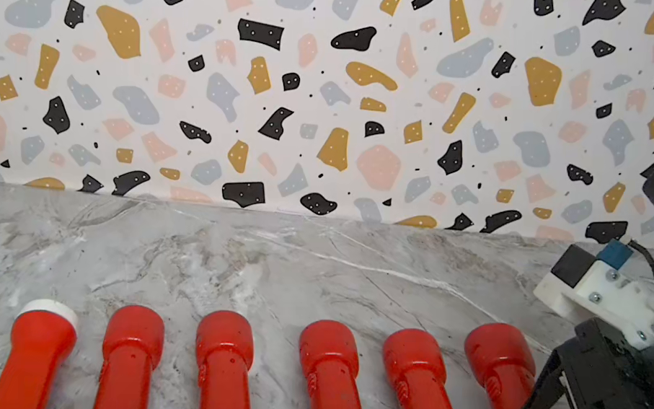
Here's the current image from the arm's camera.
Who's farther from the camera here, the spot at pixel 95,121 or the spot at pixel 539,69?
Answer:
spot at pixel 539,69
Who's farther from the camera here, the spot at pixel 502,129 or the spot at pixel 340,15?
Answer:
spot at pixel 502,129
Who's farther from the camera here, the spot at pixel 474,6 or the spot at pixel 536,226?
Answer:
spot at pixel 536,226
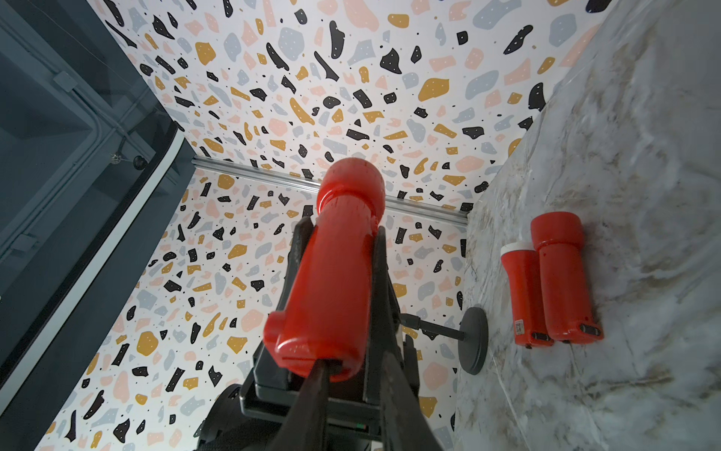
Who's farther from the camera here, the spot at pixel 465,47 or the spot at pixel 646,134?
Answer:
spot at pixel 465,47
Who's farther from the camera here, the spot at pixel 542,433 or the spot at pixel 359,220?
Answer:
spot at pixel 542,433
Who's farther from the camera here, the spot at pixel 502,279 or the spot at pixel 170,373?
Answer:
spot at pixel 170,373
